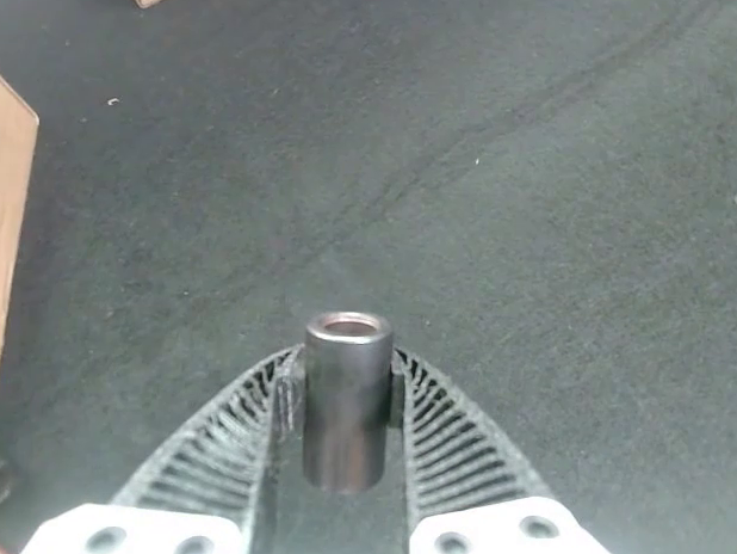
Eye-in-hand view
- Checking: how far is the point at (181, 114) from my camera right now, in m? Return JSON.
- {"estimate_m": 0.257}
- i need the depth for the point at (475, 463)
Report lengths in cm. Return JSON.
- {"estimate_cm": 9.1}
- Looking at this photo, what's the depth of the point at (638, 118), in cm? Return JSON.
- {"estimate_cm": 21.7}
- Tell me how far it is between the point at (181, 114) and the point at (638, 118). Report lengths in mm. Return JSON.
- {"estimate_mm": 201}
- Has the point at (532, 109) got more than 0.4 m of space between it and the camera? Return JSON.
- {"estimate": false}
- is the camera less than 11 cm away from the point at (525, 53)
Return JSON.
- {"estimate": false}
